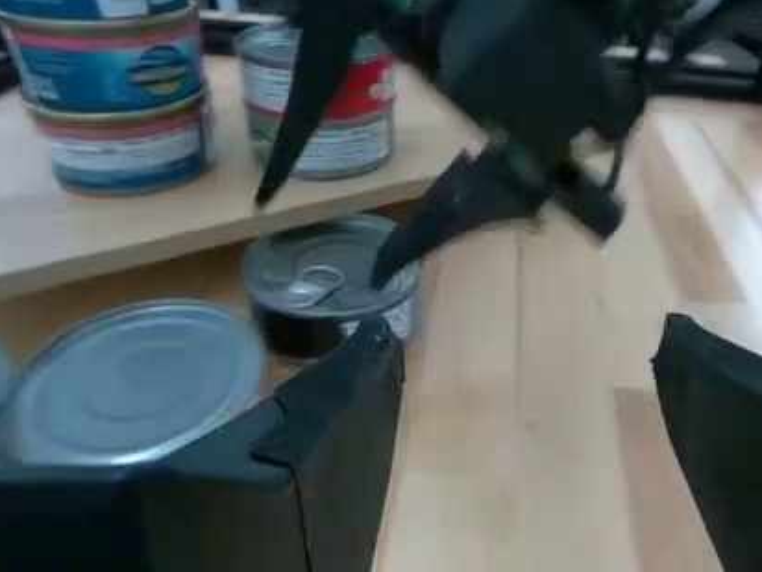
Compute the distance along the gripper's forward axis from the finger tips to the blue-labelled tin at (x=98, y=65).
The fingertips would draw level with the blue-labelled tin at (x=98, y=65) after a forward move of 0.174 meters.
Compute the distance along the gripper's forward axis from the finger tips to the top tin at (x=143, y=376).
The fingertips would draw level with the top tin at (x=143, y=376) after a forward move of 0.096 meters.
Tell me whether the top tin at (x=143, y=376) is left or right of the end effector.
Measured against the claw, the top tin at (x=143, y=376) lies left.
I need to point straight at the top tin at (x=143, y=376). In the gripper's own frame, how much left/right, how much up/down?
To line the gripper up with the top tin at (x=143, y=376) in its own frame, it should move 0.134 meters to the left and 0.068 meters down.
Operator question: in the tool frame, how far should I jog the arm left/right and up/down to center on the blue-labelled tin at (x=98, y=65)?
Aligning the claw with the blue-labelled tin at (x=98, y=65) in the gripper's own frame takes 0.174 meters to the left and 0.040 meters up.
